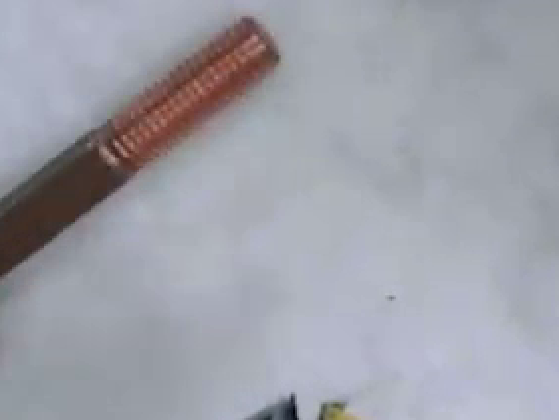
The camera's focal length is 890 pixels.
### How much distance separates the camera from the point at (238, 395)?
165 mm or so.

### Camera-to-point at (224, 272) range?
I'd say 161 mm.

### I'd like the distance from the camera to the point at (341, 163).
About 155 mm.

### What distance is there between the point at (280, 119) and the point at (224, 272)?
Best guess: 29 mm.

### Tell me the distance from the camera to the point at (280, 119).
Maybe 155 mm.

